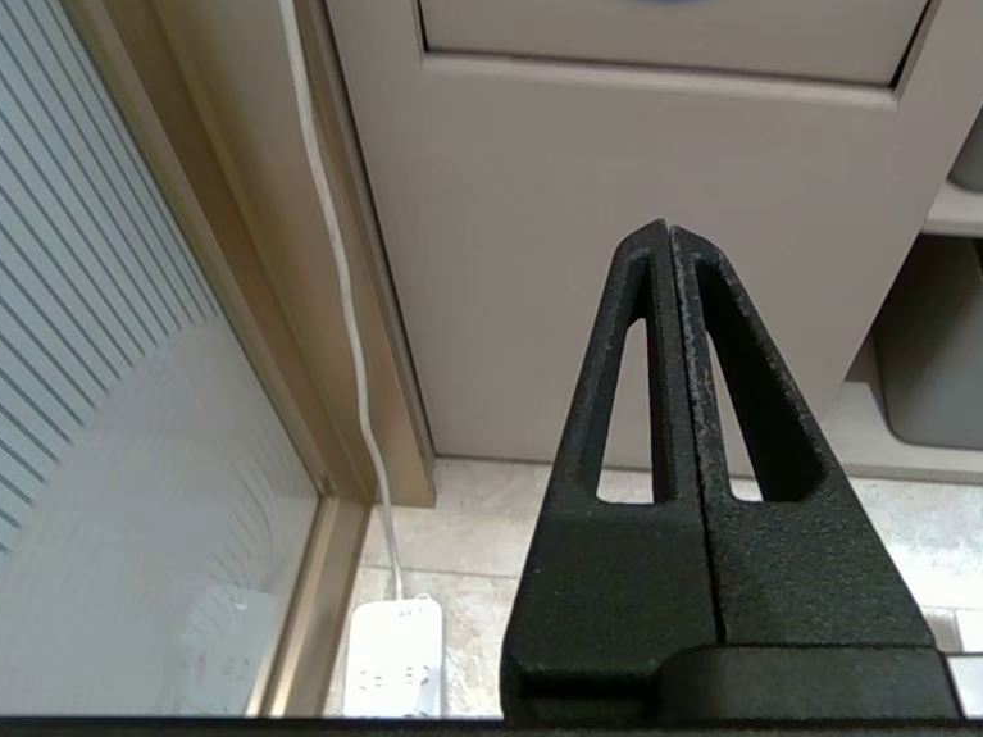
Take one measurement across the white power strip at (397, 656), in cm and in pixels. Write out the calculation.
True span ≈ 9.6 cm
Edge pixels: (346, 656), (442, 656)
Apparent span = 442 − 346 = 96 px
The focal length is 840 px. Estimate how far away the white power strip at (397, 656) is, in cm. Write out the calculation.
Distance = focal length × true span ÷ apparent span = 840 × 9.6 ÷ 96 = 84.0 cm
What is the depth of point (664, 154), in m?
0.59
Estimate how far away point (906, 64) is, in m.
0.52
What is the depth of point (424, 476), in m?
0.94
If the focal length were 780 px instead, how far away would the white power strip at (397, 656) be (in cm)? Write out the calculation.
Distance = focal length × true span ÷ apparent span = 780 × 9.6 ÷ 96 = 78.0 cm
